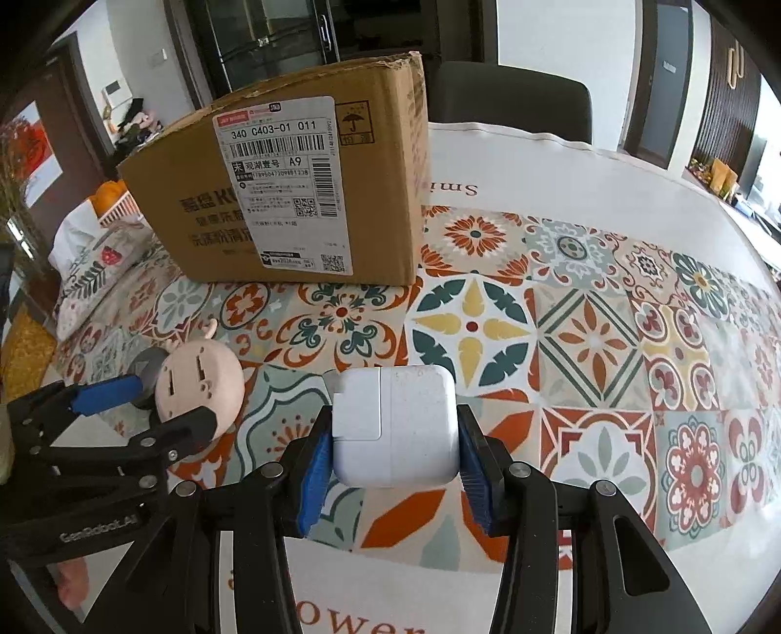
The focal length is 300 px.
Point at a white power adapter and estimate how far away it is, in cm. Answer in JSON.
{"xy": [394, 417], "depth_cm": 9.9}
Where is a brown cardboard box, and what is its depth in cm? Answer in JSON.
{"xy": [177, 177], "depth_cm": 14.7}
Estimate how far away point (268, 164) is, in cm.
14.1
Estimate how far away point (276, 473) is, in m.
0.072
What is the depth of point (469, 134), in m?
0.401
